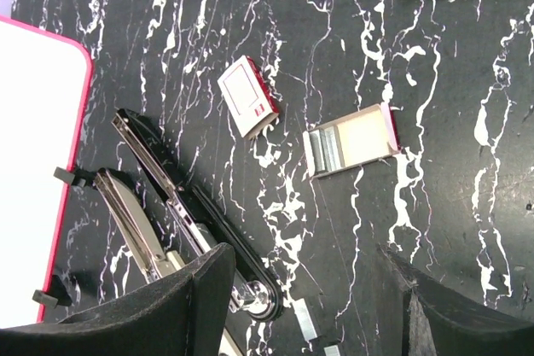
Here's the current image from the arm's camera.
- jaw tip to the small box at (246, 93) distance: 0.235 m
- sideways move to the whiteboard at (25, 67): Left 0.308 m
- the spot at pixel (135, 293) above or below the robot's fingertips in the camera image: Below
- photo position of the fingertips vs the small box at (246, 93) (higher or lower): Lower
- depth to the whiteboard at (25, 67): 0.395 m
